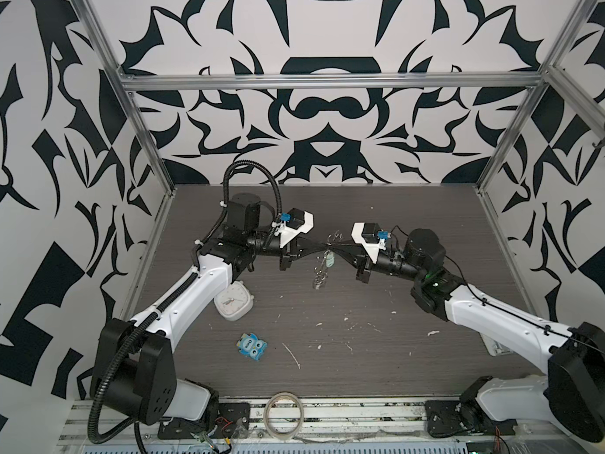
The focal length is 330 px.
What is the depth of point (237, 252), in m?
0.617
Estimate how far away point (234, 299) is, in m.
0.908
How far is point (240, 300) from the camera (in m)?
0.906
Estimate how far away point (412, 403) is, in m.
0.789
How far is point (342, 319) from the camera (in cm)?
91.1
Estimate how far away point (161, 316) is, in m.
0.464
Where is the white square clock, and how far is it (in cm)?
(236, 304), 90.5 cm
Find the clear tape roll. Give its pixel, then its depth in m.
(267, 409), 0.749 m
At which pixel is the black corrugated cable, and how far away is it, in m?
(129, 428), 0.457 m
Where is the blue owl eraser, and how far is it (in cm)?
(250, 345), 85.0 cm
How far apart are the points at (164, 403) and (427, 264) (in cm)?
47.3
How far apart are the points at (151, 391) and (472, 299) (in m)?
0.508
